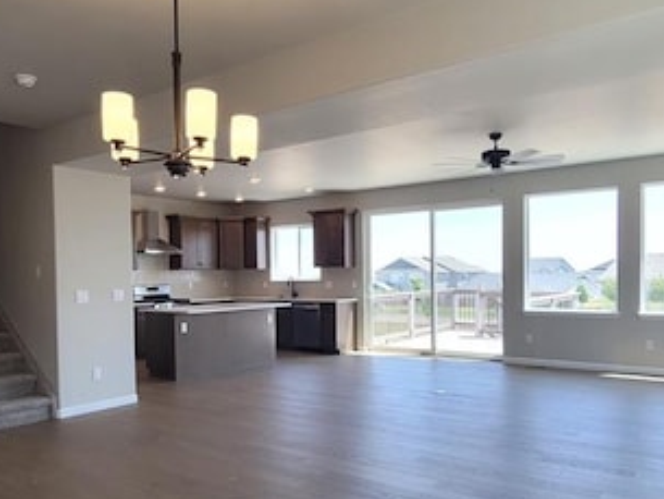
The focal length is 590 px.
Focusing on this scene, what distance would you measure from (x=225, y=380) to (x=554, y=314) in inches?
172

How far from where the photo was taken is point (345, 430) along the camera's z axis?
4.72 meters

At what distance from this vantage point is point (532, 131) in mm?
5743

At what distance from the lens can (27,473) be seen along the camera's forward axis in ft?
12.2

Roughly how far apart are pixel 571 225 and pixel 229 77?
215 inches

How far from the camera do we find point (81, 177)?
18.2 feet

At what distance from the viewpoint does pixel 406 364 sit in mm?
8063

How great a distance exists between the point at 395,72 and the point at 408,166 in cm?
440

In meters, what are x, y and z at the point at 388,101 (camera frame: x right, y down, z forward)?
(0.34, -0.88, 3.63)

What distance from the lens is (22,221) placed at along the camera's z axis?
565 centimetres

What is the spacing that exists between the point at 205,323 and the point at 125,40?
4511mm

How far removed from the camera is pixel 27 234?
5.61m

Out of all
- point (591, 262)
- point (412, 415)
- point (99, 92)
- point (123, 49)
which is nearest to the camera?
point (123, 49)

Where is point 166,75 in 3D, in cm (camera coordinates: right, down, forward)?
(-112, -116, 402)

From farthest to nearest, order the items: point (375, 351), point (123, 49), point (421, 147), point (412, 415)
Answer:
point (375, 351) → point (421, 147) → point (412, 415) → point (123, 49)

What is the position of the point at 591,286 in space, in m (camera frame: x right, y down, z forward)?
(3.32, 0.50, 7.62)

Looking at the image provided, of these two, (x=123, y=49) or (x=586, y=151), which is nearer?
(x=123, y=49)

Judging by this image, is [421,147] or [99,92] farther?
[421,147]

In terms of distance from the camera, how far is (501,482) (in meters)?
3.48

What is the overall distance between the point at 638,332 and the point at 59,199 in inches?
262

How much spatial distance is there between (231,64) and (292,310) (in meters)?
6.39

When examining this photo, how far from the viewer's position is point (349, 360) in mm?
8610

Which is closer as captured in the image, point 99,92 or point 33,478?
point 33,478
